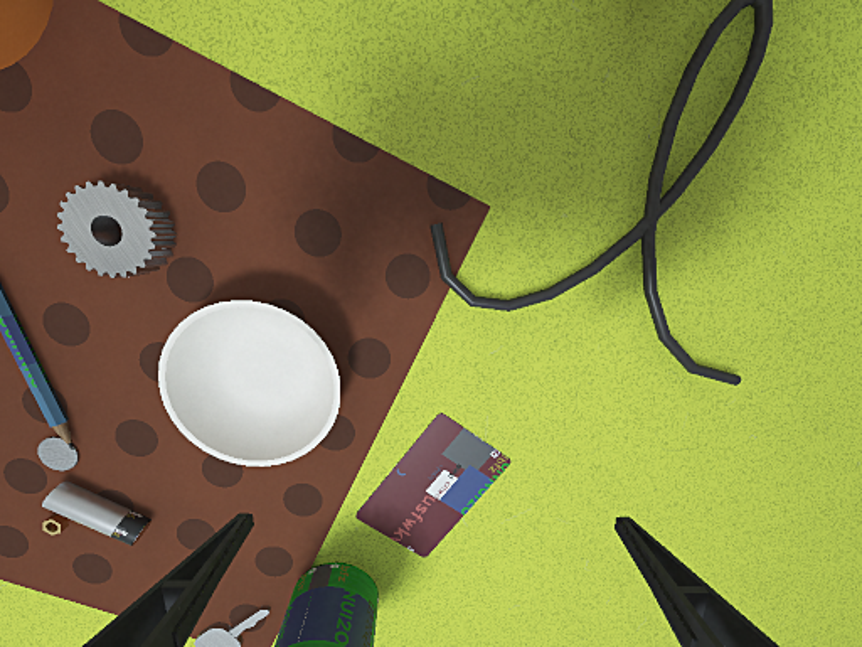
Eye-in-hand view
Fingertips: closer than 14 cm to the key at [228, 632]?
No.
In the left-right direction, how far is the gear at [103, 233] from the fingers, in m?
That's 0.152 m to the left.
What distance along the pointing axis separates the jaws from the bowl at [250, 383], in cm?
The bowl at [250, 383] is 9.1 cm ahead.
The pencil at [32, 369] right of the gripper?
No.
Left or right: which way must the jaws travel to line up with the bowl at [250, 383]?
Left for the bowl at [250, 383].
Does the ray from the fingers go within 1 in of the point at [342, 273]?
No.
